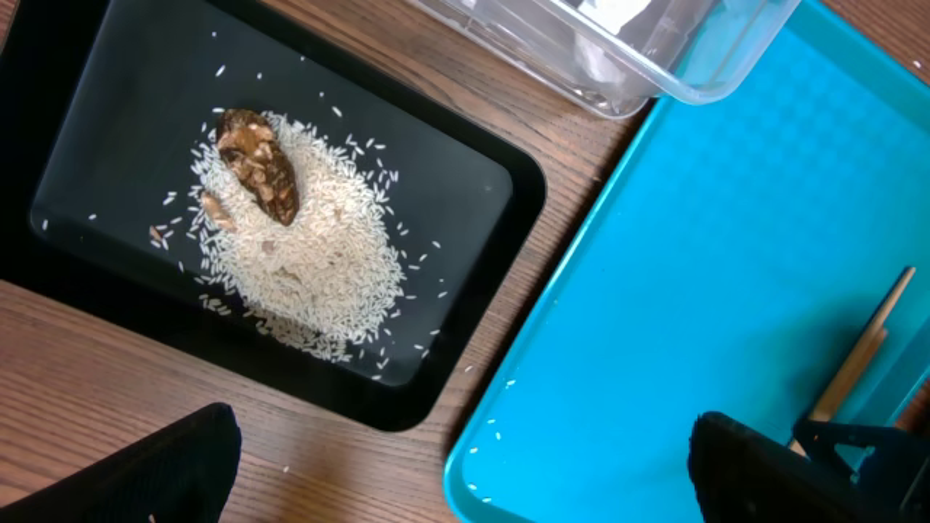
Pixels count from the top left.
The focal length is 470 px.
In the photo, the black tray at (114, 87) is found to the left of the gripper.
In the wrist camera view, aligning the jaws with the small brown food scrap at (253, 157) takes a move of 0.12 meters to the left and 0.01 meters up.
The distance from the camera to the black tray at (114, 87) is 0.26 meters.
In the wrist view, the vertical jog that puts the tool tip in line with the black tray at (114, 87) is 0.05 meters up.
